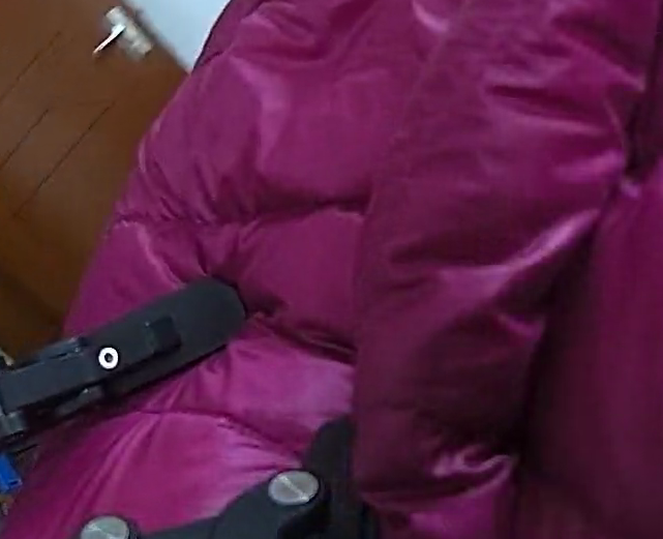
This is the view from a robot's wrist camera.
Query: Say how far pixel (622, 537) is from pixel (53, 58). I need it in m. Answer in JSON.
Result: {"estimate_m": 1.706}
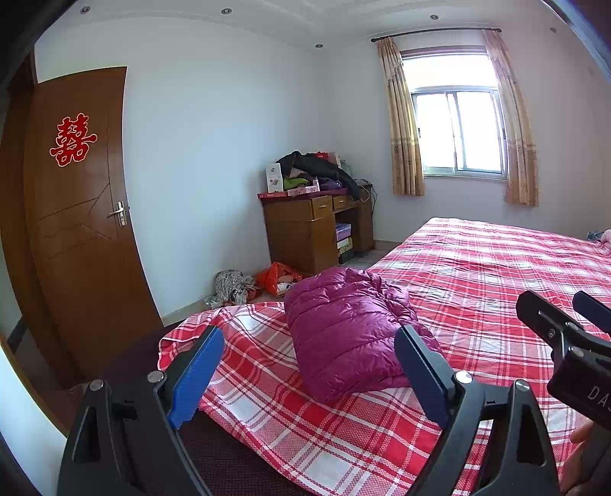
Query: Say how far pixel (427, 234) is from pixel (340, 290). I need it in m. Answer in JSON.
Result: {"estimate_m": 0.909}
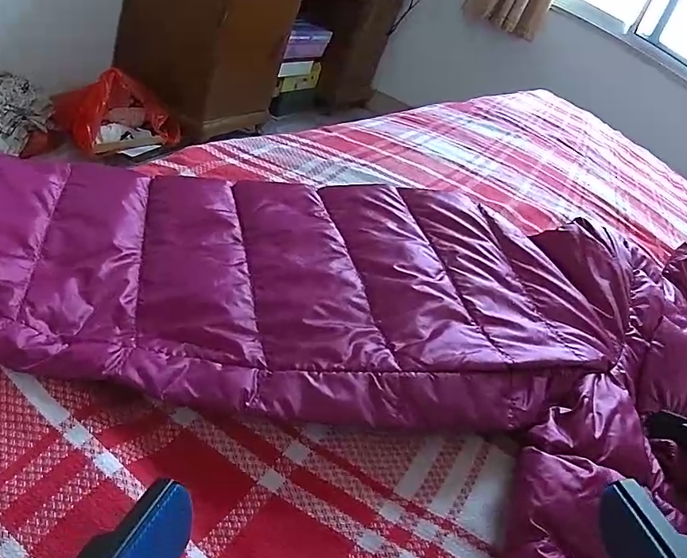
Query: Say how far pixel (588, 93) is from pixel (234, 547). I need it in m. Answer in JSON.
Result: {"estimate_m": 2.262}
